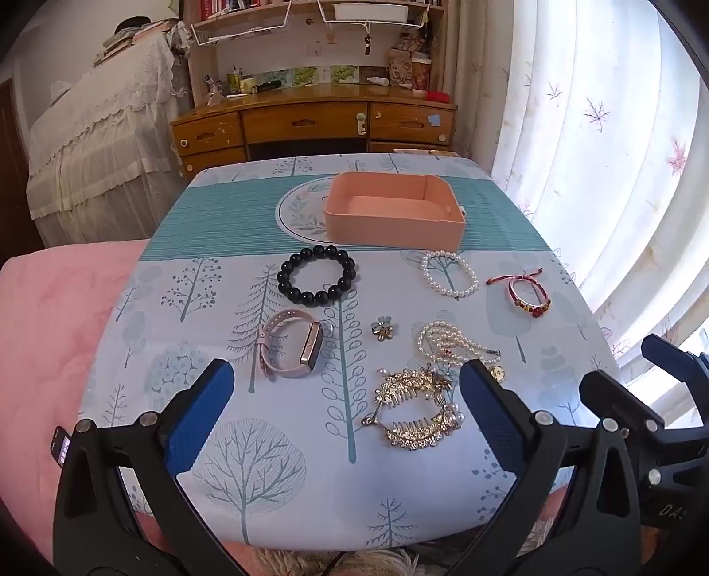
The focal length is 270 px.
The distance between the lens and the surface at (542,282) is 30 centimeters.
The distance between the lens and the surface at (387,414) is 21 centimeters.
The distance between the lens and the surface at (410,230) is 33 centimeters.
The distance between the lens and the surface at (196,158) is 98 centimeters.
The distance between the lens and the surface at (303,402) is 22 centimeters.
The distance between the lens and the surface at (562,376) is 21 centimeters.
